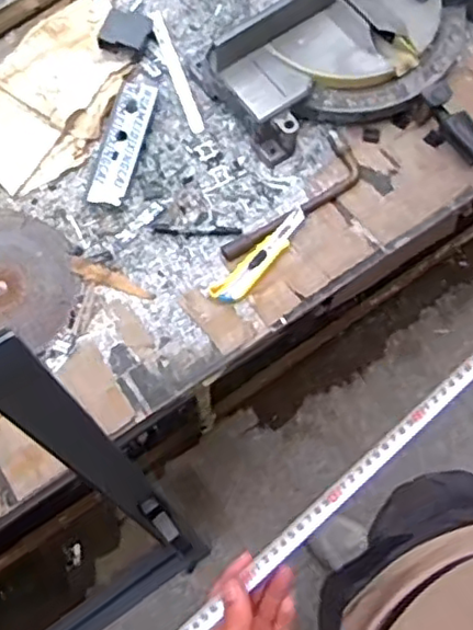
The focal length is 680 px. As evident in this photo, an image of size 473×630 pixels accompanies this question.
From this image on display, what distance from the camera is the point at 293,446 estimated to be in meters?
1.617

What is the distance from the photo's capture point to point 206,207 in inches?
39.83

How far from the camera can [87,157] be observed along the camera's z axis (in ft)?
3.428

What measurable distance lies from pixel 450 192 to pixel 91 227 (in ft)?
1.752

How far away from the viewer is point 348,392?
1646 millimetres

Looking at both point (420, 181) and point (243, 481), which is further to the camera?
point (243, 481)

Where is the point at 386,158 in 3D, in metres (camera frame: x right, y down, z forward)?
(0.224, -0.237, 1.028)

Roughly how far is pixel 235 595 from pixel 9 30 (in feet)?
3.132

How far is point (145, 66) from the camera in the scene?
1079 mm

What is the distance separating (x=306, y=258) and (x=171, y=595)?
91.5 cm

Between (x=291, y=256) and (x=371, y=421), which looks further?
(x=371, y=421)

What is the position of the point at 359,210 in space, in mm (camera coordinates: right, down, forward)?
(179, -155, 1009)

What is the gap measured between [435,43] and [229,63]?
321 mm

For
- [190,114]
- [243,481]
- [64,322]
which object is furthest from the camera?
[243,481]

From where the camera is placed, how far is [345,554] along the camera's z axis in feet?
4.971

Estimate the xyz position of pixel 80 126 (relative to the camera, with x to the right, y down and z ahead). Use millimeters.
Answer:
(-250, -303, 1059)

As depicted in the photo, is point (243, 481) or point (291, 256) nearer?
point (291, 256)

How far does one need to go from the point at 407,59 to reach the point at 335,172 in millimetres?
201

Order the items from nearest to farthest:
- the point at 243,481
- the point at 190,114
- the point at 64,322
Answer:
1. the point at 64,322
2. the point at 190,114
3. the point at 243,481

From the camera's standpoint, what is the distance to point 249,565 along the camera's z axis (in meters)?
0.605

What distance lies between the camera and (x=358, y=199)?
1011mm

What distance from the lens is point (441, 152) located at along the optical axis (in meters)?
1.027

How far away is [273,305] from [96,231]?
29.0cm
